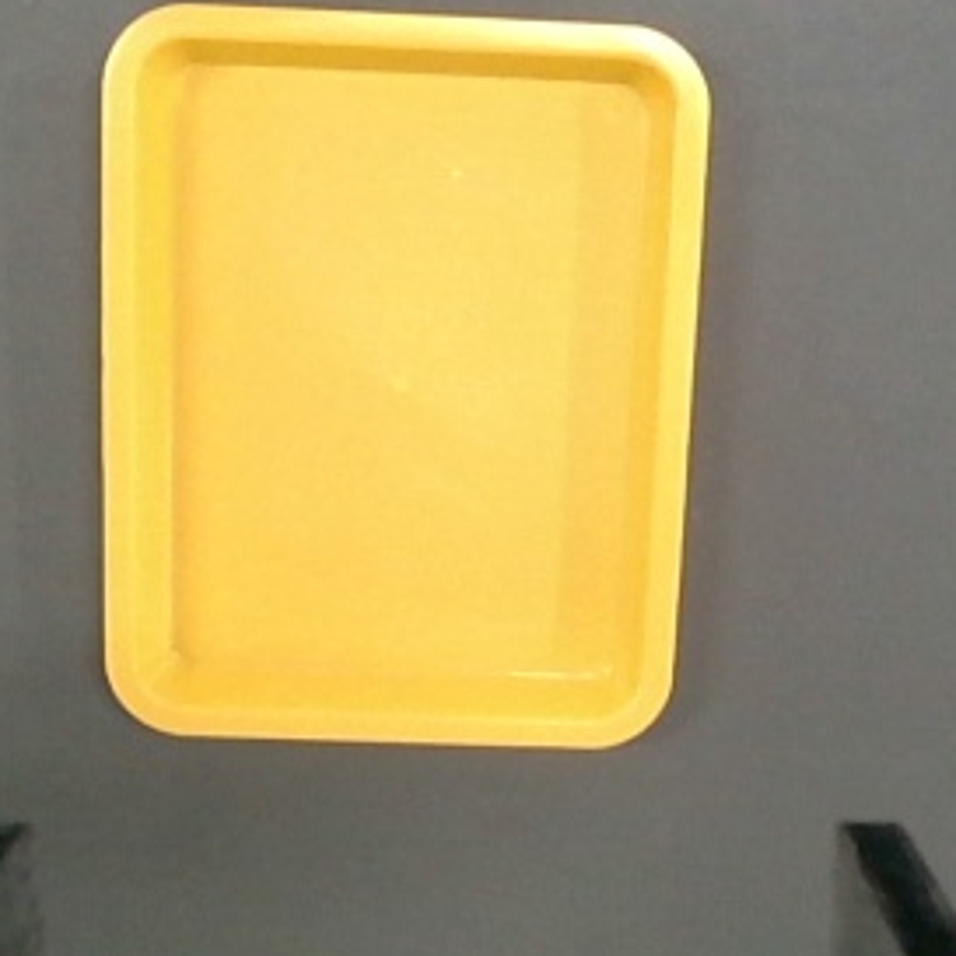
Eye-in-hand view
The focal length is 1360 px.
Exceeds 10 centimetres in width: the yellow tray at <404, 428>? Yes.
